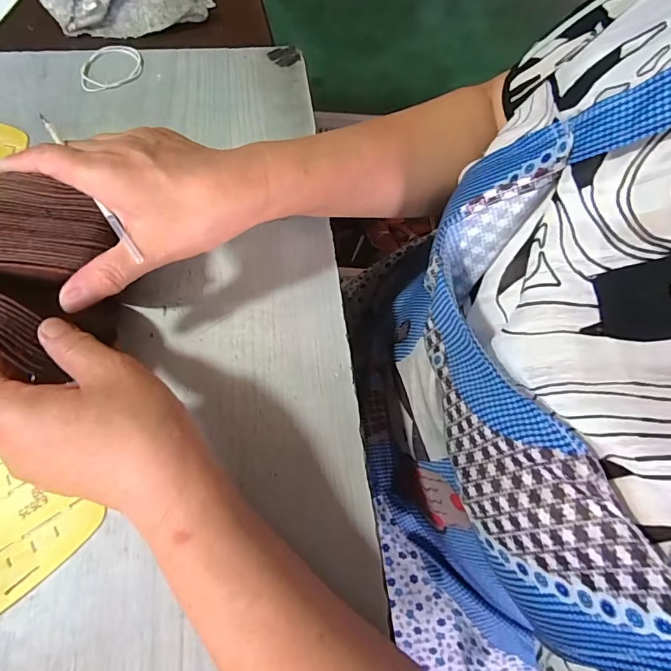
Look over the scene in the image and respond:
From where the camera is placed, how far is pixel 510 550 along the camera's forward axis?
0.724 feet

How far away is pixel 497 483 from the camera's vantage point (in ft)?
0.737

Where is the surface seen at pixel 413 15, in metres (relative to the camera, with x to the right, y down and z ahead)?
(0.294, -1.228, 1.590)

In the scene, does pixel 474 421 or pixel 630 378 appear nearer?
pixel 630 378

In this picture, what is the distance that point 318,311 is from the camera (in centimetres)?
32.0

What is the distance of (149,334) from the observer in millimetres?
299

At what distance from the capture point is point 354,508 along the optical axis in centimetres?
28.7

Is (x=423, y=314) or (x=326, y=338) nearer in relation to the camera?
(x=326, y=338)

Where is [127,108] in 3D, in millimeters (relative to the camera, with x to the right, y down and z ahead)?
(-188, -204, 358)

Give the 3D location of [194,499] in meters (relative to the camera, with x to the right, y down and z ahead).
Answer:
(-0.063, 0.068, 0.201)

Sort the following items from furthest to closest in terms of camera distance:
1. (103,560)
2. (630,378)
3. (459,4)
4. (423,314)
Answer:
1. (459,4)
2. (423,314)
3. (103,560)
4. (630,378)

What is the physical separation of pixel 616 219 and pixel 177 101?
14.03 inches

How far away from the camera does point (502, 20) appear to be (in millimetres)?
1646

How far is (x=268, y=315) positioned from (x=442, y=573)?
0.224 meters

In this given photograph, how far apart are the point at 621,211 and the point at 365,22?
67.96 inches

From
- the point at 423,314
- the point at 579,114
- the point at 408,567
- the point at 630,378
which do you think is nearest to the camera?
the point at 630,378

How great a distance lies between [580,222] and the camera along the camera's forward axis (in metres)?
0.202

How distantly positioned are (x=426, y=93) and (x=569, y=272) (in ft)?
5.371

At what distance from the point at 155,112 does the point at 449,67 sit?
61.57 inches

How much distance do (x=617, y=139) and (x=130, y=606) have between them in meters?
0.324

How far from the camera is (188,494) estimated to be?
200 millimetres

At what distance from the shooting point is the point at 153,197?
0.228 m
